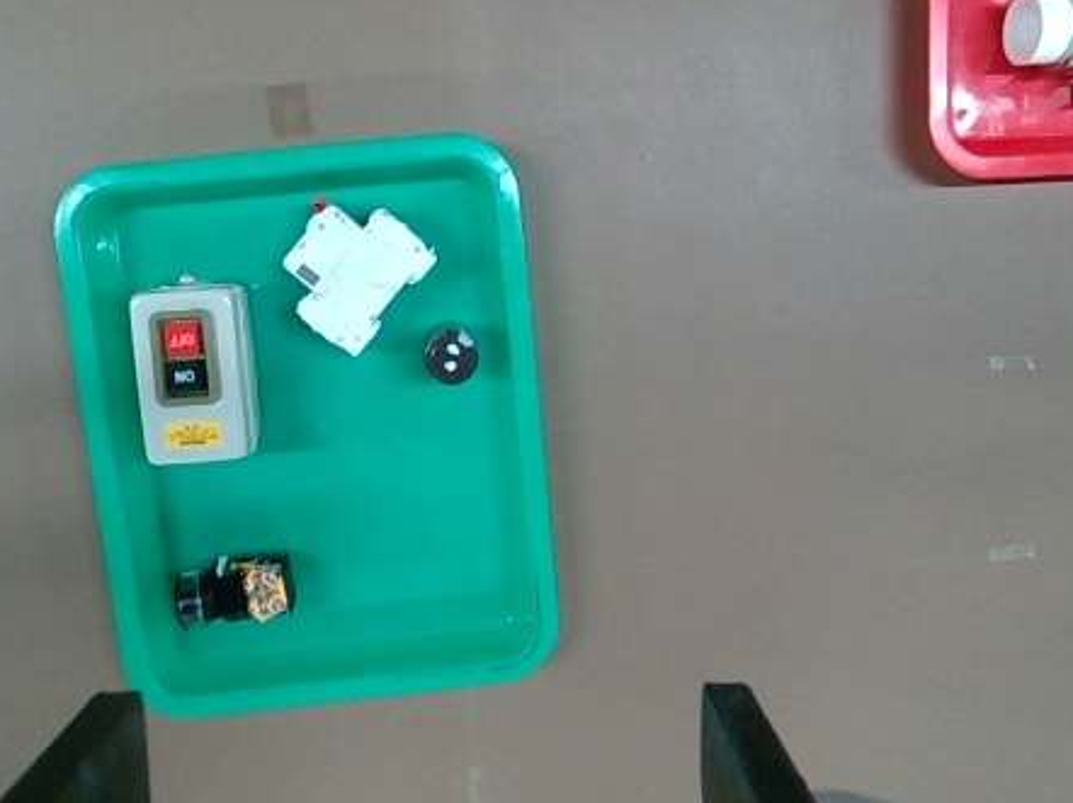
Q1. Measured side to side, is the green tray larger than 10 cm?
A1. yes

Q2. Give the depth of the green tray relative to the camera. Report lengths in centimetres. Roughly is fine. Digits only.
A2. 59

